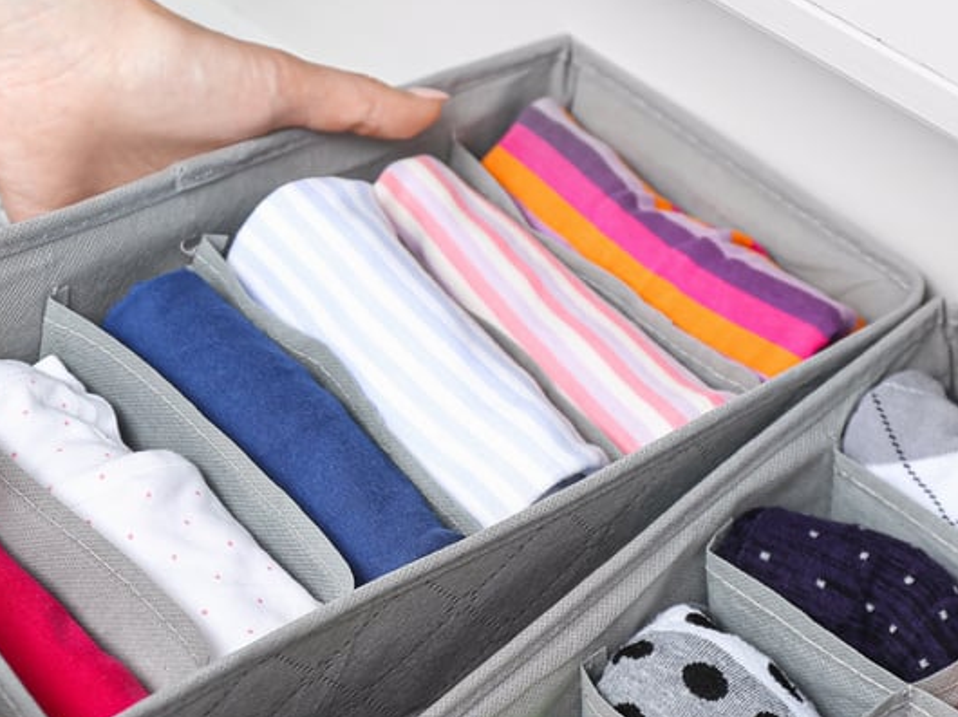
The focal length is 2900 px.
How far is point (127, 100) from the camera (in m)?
0.966
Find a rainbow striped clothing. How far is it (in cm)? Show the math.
Position in the image: (662, 246)
Endpoints: (499, 139), (821, 349)
Apparent size = sqrt((821 - 499)^2 + (349 - 139)^2) = 384 px
Real size ≈ 12.7 cm
Distance = focal length * real size / apparent size = 2900 * 12.7 / 384 = 95.9 cm
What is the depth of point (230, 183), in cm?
93.3
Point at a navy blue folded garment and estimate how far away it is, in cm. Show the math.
Position in the image: (281, 419)
Endpoints: (134, 286), (422, 555)
Apparent size = sqrt((422 - 134)^2 + (555 - 286)^2) = 394 px
Real size ≈ 11.9 cm
Distance = focal length * real size / apparent size = 2900 * 11.9 / 394 = 87.6 cm
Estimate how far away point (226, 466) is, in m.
0.860
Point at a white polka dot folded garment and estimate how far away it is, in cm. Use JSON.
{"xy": [132, 495], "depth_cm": 83.9}
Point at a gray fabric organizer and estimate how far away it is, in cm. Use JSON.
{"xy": [342, 643], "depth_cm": 79.4}
